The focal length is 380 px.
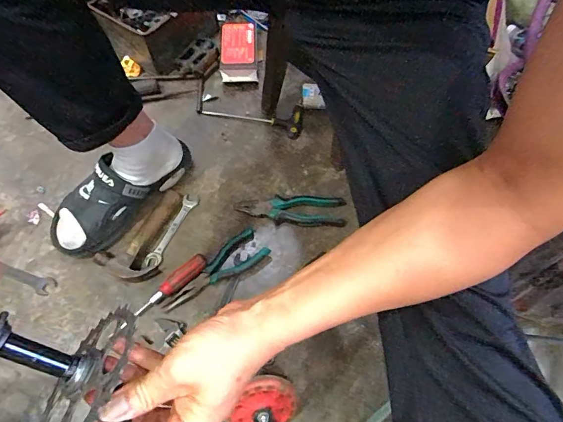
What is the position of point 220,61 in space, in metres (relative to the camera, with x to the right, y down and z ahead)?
(-0.132, -0.324, 0.838)

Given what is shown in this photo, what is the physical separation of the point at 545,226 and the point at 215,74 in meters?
0.740

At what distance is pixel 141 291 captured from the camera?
647 mm

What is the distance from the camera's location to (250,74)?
2.715 feet

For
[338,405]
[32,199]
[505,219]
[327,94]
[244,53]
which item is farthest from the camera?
[244,53]

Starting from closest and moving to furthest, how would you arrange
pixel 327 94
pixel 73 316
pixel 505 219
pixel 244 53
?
pixel 505 219 < pixel 327 94 < pixel 73 316 < pixel 244 53

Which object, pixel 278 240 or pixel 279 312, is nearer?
pixel 279 312

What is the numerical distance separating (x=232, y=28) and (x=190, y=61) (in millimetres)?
128

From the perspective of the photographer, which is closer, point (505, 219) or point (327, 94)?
point (505, 219)

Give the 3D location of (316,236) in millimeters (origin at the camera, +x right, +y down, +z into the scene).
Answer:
(64, 47, 692)

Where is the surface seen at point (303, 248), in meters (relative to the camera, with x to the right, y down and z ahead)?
(0.039, 0.068, 0.684)

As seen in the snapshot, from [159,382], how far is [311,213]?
0.452 meters

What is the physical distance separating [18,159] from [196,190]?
34.9cm

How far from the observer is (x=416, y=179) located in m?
0.381

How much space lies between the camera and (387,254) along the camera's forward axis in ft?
0.952

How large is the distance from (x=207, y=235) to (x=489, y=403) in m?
0.506

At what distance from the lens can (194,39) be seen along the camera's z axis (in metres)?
0.872

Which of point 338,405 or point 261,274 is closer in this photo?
point 338,405

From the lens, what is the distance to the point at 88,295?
2.147 ft

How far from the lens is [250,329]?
289 mm

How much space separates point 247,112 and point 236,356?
1.994 feet

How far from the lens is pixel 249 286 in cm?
65.7

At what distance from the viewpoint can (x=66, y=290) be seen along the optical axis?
0.645 meters
